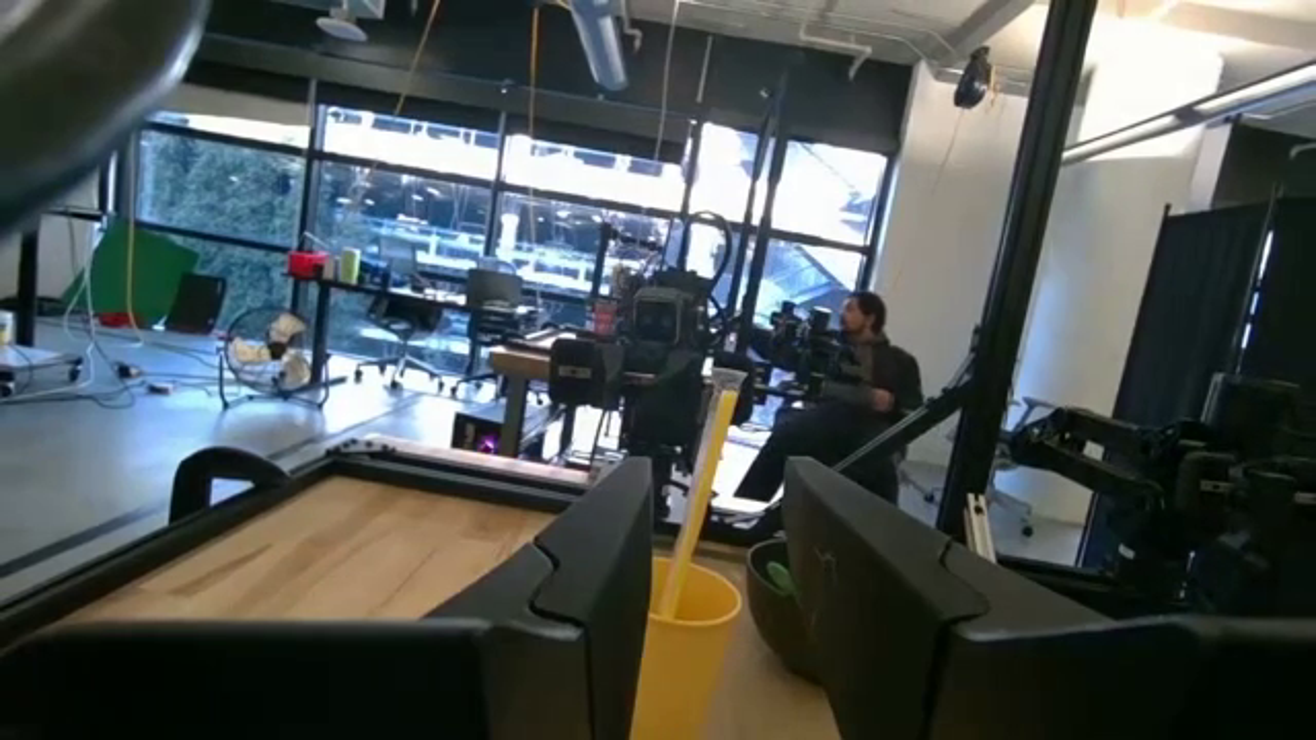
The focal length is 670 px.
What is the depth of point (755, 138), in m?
4.569
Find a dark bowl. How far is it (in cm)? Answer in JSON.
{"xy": [778, 619], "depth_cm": 49.3}
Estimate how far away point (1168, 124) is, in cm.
334.3
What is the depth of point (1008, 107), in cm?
422.1
